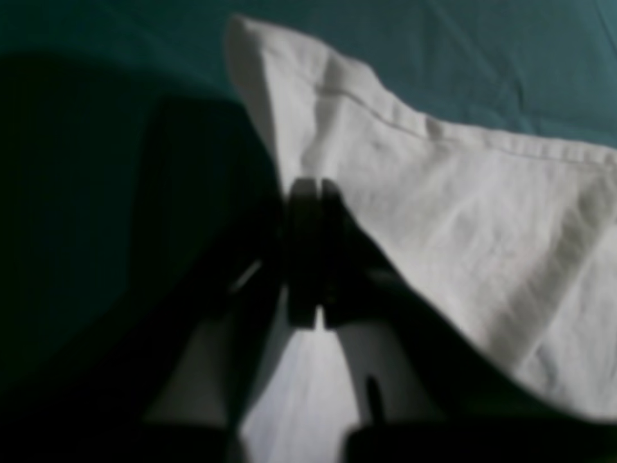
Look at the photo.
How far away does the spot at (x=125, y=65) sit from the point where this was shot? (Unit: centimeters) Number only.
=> 12.5
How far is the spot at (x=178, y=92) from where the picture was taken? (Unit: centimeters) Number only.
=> 13.2
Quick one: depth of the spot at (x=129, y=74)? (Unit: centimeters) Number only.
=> 12.6
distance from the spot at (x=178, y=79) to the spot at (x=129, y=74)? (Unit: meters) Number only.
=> 0.017
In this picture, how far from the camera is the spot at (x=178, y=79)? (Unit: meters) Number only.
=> 0.132
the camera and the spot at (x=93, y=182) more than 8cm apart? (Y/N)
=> Y
